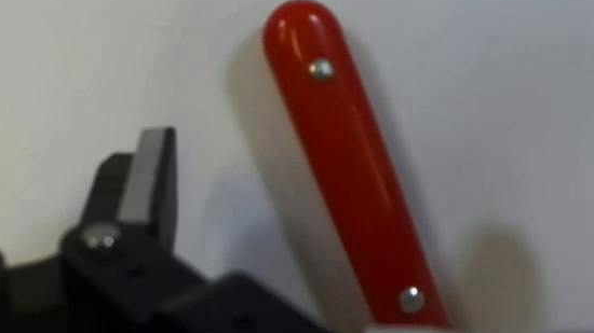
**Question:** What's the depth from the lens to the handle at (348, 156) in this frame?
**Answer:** About 16.7 centimetres.

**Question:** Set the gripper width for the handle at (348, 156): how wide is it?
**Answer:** About 1.6 centimetres.

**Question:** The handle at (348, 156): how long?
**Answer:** About 7.3 centimetres.

